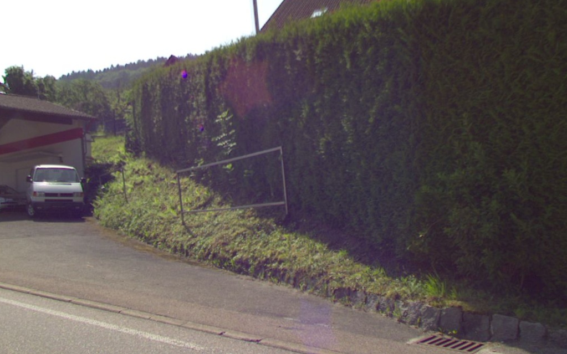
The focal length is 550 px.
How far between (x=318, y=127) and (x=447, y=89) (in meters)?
2.52

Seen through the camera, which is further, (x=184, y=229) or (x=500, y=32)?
(x=184, y=229)

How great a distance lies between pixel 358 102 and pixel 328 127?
894 mm

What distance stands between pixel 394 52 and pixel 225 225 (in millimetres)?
5423

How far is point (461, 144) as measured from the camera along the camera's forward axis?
6327mm

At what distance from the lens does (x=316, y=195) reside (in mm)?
8827

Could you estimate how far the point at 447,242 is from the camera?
644 centimetres

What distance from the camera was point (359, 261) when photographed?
743cm

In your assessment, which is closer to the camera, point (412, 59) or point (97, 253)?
point (412, 59)

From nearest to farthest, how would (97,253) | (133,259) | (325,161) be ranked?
1. (325,161)
2. (133,259)
3. (97,253)

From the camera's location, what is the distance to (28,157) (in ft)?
83.6

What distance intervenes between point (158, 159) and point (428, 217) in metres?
15.0

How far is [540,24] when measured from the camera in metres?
5.87

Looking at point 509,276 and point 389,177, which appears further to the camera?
point 389,177

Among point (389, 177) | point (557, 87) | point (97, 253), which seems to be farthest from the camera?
point (97, 253)

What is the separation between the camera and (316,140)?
8.57m

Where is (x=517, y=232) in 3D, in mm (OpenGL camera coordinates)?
(2331, -543, -5916)

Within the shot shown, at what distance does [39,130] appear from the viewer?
2639cm

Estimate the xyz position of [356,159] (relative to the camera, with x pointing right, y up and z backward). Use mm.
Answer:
(959, 233, -7648)

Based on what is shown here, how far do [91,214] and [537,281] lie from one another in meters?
17.8

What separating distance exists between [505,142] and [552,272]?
1.35 metres

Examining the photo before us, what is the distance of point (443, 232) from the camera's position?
647 cm

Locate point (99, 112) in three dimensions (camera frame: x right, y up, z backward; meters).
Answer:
(-21.76, 7.47, -63.27)
